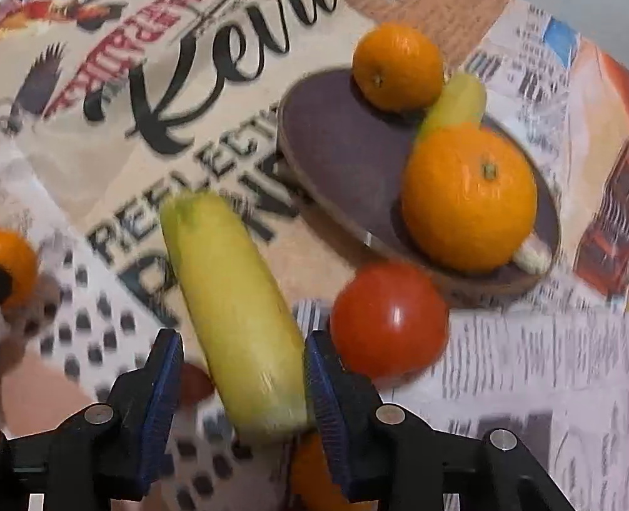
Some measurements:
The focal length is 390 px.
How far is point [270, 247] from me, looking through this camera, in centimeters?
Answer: Approximately 18.7cm
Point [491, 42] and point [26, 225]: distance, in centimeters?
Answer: Approximately 46.2cm
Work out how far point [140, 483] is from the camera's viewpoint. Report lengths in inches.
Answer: Approximately 2.4in
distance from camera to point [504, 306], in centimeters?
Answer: Approximately 19.2cm
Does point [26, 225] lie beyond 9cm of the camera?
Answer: Yes
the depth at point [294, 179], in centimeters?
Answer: Approximately 21.3cm
